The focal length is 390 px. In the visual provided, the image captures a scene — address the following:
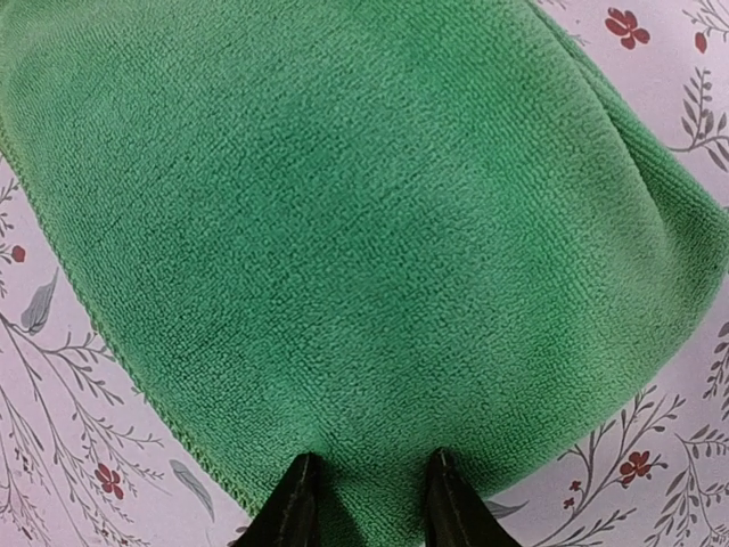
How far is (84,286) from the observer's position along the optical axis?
96 mm

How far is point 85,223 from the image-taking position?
0.095 meters

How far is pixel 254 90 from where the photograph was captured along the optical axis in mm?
91

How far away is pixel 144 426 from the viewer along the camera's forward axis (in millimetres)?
104

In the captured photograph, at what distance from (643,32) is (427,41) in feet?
0.255

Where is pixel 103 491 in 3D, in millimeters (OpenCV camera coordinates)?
(-99, 83, 107)

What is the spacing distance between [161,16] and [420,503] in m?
0.160

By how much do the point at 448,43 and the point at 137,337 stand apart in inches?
4.49

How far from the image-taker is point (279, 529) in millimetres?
60

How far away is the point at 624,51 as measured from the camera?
89 mm

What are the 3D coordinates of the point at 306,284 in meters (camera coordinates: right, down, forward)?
(-0.014, 0.003, 0.091)

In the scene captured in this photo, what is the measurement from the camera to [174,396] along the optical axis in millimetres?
94

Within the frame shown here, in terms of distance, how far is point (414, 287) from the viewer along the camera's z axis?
9.0 cm

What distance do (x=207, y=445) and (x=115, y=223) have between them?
6.7 centimetres

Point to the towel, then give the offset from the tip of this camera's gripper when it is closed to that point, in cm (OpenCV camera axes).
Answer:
(342, 227), offset (-0.7, -6.2, -0.3)
